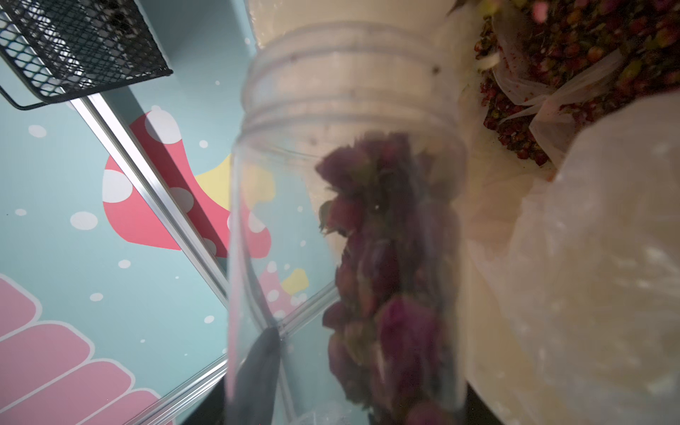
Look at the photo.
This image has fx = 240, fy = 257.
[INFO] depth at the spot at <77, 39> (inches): 6.6
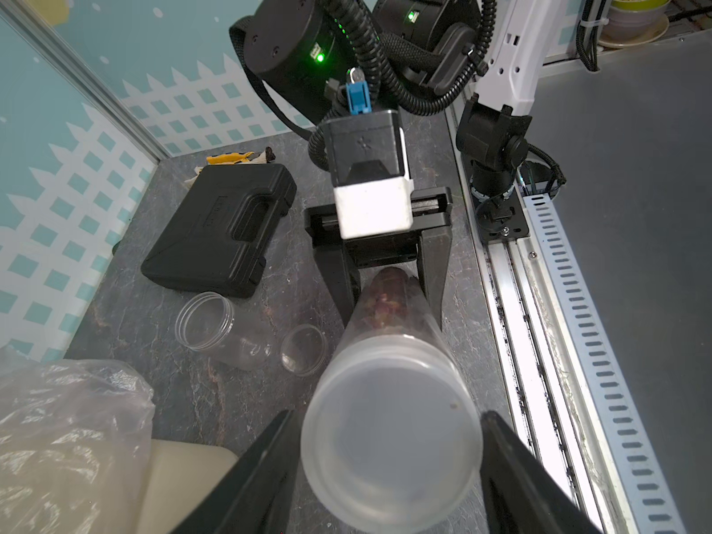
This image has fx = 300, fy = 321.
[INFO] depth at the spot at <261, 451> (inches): 3.1
